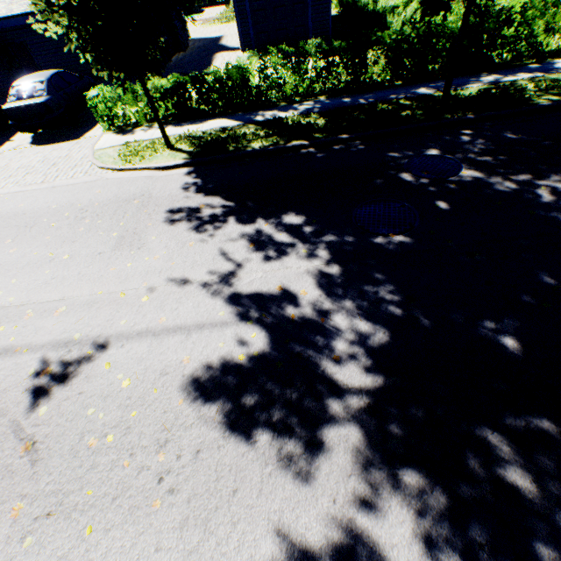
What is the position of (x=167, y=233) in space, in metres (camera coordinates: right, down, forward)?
(-2.31, -0.96, 5.75)

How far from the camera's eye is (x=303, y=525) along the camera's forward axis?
2529 mm

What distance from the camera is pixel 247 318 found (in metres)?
4.10

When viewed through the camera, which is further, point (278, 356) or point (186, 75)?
point (186, 75)

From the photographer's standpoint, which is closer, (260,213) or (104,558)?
(104,558)

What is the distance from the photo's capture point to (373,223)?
16.9 ft

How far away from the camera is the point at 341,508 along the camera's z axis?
8.44 feet

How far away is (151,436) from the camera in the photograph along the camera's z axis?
3189mm

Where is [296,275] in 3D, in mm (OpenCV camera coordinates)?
(262, -78, 4531)

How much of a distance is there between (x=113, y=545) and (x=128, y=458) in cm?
70

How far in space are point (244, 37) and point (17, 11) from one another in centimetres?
1028

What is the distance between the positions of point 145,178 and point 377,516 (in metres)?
8.29

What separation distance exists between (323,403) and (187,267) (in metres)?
3.24

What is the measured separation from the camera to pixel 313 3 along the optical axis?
15.2m

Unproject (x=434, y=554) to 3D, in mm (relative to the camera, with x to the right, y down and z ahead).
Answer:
(1266, 2254, 2309)

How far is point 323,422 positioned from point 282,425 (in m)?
0.44

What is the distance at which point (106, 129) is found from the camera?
33.2ft

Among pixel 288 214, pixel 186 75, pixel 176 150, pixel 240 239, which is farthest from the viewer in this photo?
pixel 186 75

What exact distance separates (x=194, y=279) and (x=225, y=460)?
2794 millimetres

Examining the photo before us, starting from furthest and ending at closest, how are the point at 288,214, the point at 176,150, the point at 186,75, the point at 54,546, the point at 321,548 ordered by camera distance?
the point at 186,75 → the point at 176,150 → the point at 288,214 → the point at 54,546 → the point at 321,548

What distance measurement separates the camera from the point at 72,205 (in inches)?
276

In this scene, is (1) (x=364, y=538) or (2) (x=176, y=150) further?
(2) (x=176, y=150)

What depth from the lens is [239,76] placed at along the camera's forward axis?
9.23 metres
